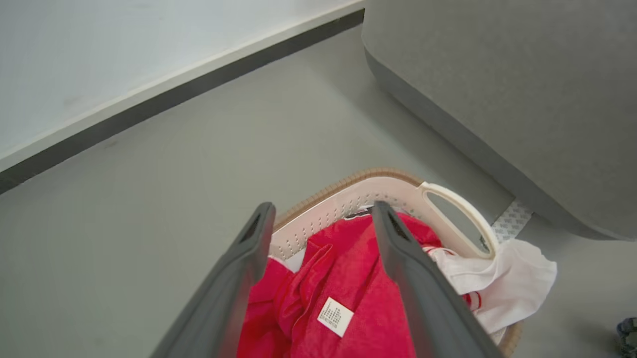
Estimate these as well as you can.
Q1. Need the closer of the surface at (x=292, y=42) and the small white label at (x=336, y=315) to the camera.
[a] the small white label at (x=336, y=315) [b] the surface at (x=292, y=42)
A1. [a]

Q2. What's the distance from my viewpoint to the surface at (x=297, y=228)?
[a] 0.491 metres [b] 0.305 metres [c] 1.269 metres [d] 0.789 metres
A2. [b]

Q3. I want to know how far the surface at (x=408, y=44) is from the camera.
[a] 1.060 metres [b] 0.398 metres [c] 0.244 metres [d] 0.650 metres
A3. [b]

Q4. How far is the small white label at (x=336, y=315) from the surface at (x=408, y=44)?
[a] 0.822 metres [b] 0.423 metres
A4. [b]

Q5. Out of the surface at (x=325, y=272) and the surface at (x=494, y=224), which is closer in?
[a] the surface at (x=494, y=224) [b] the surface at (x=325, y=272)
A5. [b]

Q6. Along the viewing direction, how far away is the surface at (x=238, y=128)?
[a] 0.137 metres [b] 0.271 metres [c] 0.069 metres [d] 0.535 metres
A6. [d]

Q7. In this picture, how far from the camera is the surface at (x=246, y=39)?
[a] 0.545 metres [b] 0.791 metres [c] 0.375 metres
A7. [a]

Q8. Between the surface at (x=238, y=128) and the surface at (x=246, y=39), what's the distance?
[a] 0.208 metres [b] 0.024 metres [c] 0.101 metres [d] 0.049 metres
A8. [a]

